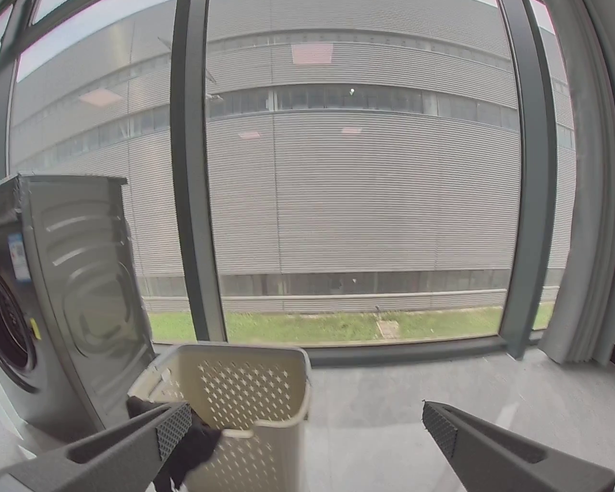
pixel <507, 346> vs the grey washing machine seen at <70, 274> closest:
grey washing machine seen at <70, 274>
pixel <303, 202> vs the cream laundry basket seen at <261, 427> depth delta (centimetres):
62
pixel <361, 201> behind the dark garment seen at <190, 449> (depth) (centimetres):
64
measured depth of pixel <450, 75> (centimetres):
88
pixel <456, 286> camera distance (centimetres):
104
